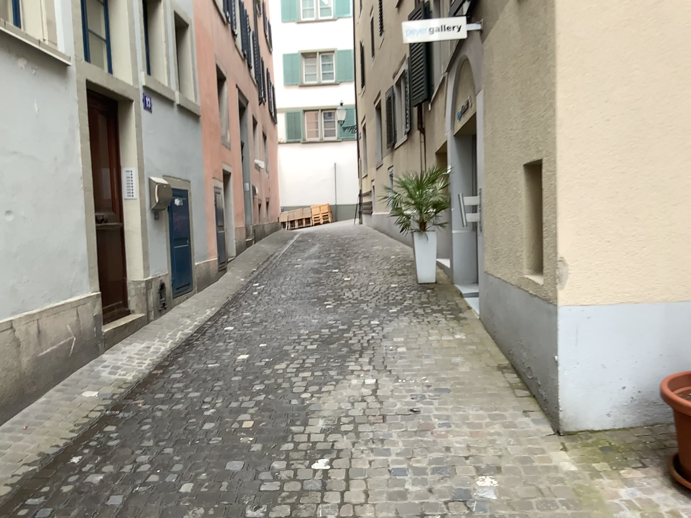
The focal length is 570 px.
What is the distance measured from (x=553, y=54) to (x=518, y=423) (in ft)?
6.79

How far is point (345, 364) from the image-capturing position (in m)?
4.53

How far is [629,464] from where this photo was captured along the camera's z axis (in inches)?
111

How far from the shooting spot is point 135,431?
3.46m

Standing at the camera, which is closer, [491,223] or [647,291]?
[647,291]

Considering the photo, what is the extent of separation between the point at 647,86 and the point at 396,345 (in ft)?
9.19

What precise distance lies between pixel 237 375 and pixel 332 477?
1785 mm

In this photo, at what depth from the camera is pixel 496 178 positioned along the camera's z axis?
4555mm

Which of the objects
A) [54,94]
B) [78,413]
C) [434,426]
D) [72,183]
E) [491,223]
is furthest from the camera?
[491,223]

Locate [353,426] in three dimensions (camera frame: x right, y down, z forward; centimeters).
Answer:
(8, 99, 339)

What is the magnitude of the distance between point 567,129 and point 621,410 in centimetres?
157

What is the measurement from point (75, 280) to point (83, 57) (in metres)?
1.89

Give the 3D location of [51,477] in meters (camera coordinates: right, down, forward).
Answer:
(-1.48, 1.12, 2.94)

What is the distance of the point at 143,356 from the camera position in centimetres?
495

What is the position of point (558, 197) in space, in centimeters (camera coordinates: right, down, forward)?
(117, -33, 306)

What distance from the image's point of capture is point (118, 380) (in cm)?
436

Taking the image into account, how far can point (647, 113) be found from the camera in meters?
3.06

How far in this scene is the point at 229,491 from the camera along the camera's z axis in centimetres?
274

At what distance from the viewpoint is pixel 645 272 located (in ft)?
10.3

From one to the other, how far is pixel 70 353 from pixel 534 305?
337 cm

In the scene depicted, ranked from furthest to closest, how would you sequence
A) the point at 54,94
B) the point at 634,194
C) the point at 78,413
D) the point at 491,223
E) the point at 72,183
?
the point at 491,223
the point at 72,183
the point at 54,94
the point at 78,413
the point at 634,194
